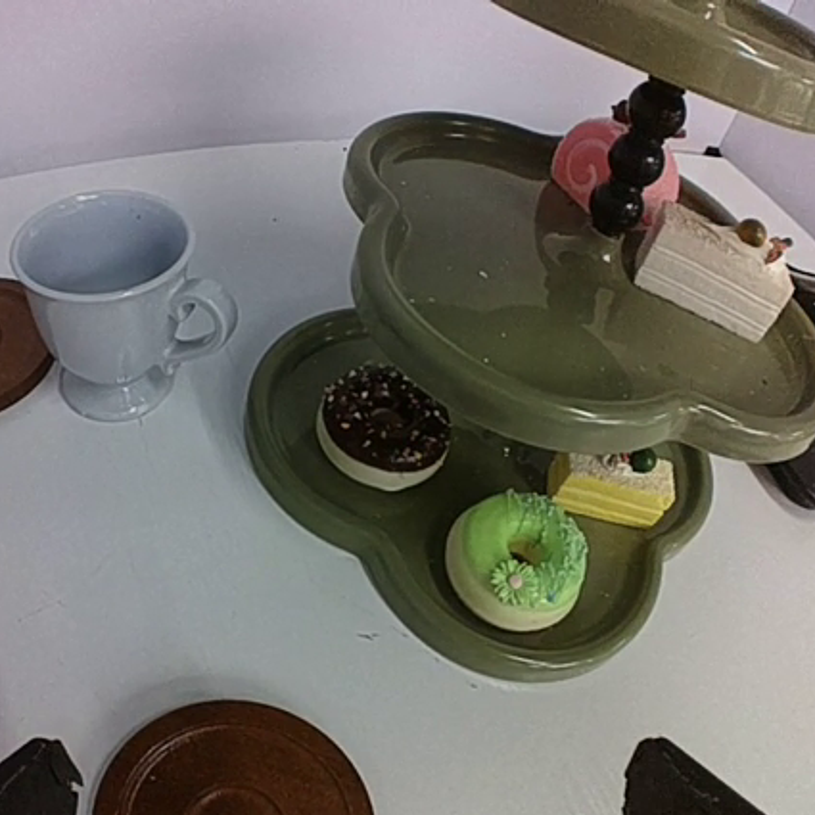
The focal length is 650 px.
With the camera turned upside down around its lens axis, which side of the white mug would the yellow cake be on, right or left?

Left.

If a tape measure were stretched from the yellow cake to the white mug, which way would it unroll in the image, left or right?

Left.

